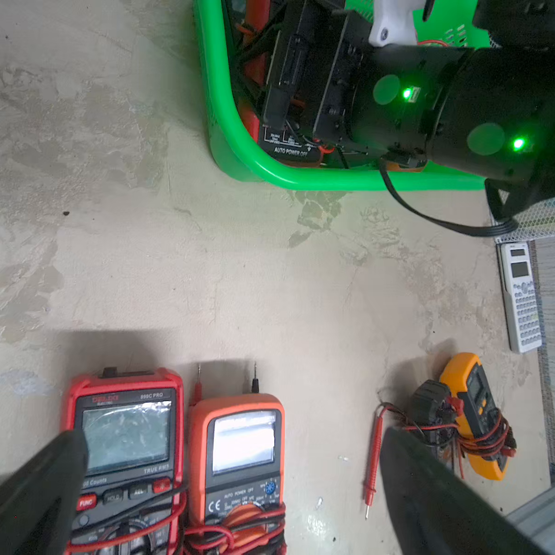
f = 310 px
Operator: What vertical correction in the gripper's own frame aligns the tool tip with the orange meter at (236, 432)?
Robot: down: 5.1 inches
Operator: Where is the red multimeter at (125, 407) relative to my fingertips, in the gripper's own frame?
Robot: left: 2.9 inches / down: 3.3 inches / forward: 3.3 inches
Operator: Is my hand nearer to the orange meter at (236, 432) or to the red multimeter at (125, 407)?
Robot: the red multimeter
